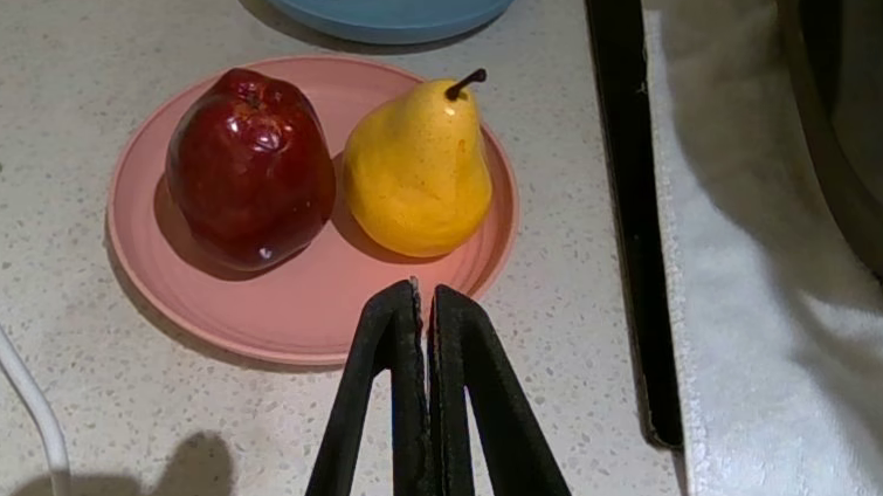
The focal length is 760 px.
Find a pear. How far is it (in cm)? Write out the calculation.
Location: (414, 150)
Edge pixels: (344, 169), (484, 161)
Apparent size = √((484 - 344)² + (169 - 161)²) = 140 px
Actual size ≈ 6.2 cm
Depth = focal length × actual size / apparent size = 760 × 6.2 / 140 = 33.7 cm
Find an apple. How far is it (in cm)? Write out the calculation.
Location: (248, 150)
Edge pixels: (207, 91), (297, 251)
Apparent size = √((297 - 207)² + (251 - 91)²) = 184 px
Actual size ≈ 7.7 cm
Depth = focal length × actual size / apparent size = 760 × 7.7 / 184 = 31.8 cm
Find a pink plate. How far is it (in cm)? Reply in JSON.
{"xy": [278, 316], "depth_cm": 34.0}
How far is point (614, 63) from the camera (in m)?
0.44
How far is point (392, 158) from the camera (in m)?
0.32
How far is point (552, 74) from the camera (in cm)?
43.6
